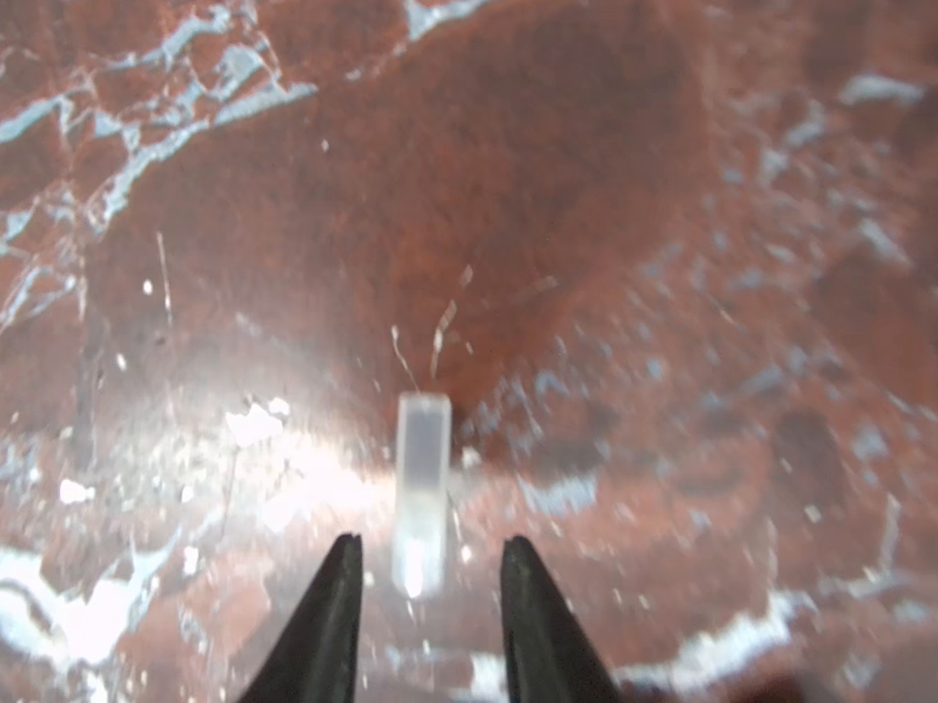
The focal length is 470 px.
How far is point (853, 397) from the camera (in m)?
0.108
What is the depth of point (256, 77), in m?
0.096
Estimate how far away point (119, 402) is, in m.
0.112
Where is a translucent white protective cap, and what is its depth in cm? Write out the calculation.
Location: (423, 410)
Edge pixels: (418, 598), (425, 393)
Span in the image = sqrt((425 - 418)**2 + (598 - 393)**2) = 205 px
Actual span ~ 4.5 cm
Depth = focal length * actual span / span in the image = 470 * 4.5 / 205 = 10.3 cm
